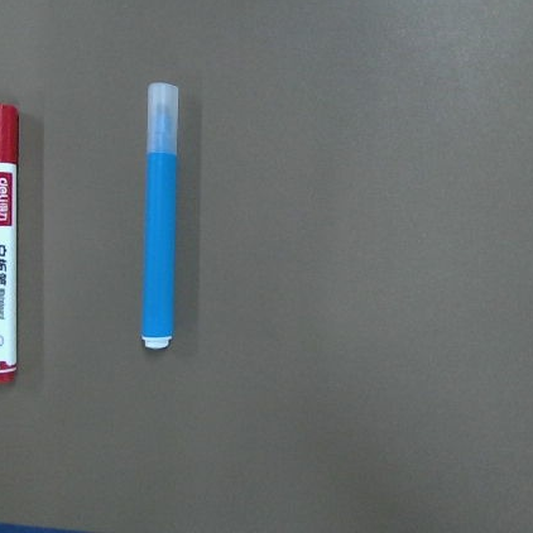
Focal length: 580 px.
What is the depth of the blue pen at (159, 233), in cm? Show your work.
True size ≈ 13.4 cm
Endpoints: (156, 349), (163, 84)
Size in the image = sqrt((163 - 156)^2 + (349 - 84)^2) = 265 px
Depth = focal length * true size / size in the image = 580 * 13.4 / 265 = 29.3 cm
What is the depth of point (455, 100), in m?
0.289
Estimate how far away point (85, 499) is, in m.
0.303
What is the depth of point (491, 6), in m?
0.289
